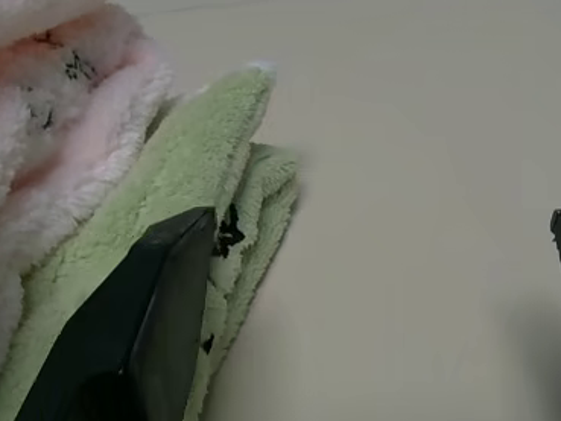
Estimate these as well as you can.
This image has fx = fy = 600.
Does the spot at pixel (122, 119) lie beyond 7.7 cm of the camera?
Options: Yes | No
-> Yes
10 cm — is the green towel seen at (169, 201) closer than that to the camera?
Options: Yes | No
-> No
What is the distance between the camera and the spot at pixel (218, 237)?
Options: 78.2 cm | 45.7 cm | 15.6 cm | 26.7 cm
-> 15.6 cm
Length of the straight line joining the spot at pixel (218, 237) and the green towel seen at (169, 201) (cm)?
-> 2.1 cm
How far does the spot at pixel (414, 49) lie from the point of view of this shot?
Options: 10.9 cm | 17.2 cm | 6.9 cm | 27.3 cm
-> 27.3 cm
